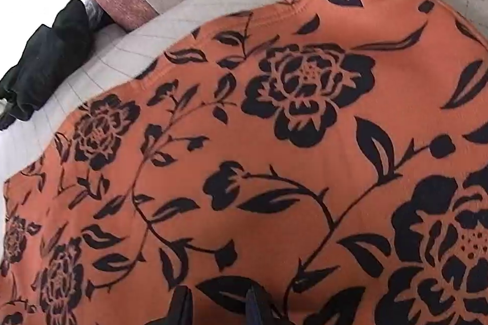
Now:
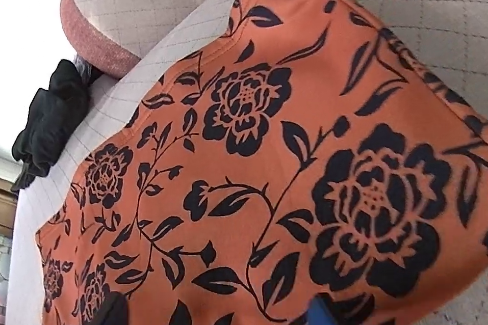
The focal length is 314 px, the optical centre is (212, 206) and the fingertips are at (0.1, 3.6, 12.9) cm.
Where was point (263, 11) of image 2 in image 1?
out of view
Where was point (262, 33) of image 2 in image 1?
[334, 11]
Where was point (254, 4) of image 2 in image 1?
out of view
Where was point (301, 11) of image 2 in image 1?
[388, 1]
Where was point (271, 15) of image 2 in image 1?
out of view
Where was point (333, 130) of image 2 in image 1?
[430, 148]
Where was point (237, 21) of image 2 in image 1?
out of view
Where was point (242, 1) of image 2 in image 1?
out of view
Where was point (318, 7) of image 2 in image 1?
[411, 2]
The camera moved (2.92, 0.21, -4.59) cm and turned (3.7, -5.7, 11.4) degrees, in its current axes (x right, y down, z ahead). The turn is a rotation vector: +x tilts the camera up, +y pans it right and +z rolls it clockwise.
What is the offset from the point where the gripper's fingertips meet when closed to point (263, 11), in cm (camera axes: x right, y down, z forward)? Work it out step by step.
In image 1: out of view, so can't triangulate
Estimated depth ≈ 18.9 cm
Right of the camera ≈ 3.6 cm
Down from the camera ≈ -13.8 cm
From the fingertips = (right, down, depth) - fingertips = (3.6, -13.8, 18.9) - (0.1, 3.6, 12.9) = (3.5, -17.4, 6.0) cm
Between the fingers? no
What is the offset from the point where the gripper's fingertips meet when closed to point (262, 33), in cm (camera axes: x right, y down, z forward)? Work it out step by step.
In image 1: (334, 11)
Lens distortion: too large to triangulate
Estimated depth ≈ 19.2 cm
Right of the camera ≈ 3.5 cm
Down from the camera ≈ -12.0 cm
From the fingertips = (right, down, depth) - fingertips = (3.5, -12.0, 19.2) - (0.1, 3.6, 12.9) = (3.4, -15.6, 6.3) cm
Between the fingers? no
